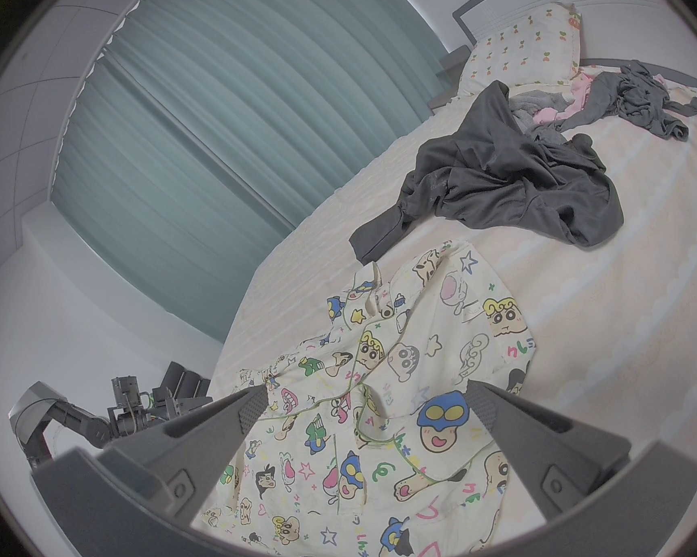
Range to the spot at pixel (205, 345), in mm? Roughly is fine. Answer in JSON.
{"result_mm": 2020}
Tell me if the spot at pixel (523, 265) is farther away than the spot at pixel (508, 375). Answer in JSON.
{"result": true}
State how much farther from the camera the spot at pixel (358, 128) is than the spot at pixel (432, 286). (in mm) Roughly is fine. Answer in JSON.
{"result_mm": 959}
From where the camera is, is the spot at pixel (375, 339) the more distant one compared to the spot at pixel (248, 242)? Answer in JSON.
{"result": false}
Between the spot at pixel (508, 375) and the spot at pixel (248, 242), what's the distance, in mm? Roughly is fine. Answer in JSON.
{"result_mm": 1743}
